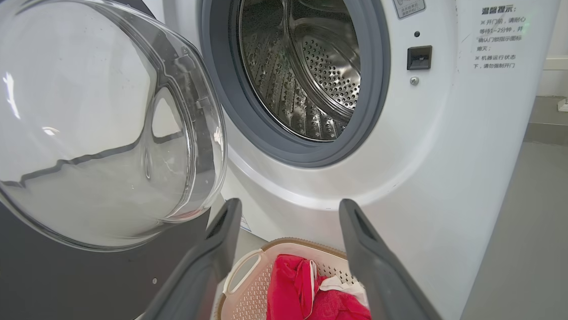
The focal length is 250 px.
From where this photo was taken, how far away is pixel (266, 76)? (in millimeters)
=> 604 mm.
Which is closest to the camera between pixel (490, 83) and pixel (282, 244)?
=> Pixel (490, 83).
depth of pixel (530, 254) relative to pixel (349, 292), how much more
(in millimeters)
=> 84 mm.
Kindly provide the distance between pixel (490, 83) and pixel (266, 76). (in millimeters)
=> 471 mm.
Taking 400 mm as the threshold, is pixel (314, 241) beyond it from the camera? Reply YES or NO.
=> YES.
